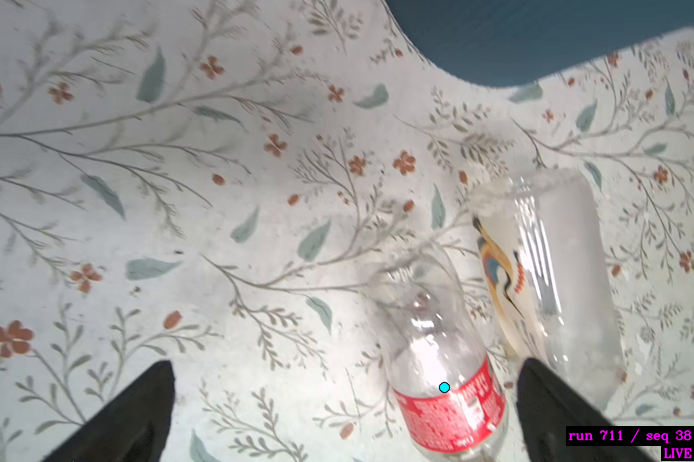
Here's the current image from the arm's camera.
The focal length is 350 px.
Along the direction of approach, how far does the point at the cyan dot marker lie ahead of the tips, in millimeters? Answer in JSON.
{"result_mm": 59}
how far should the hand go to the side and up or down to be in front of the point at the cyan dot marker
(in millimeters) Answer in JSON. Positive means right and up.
{"right_mm": 55, "up_mm": -89}
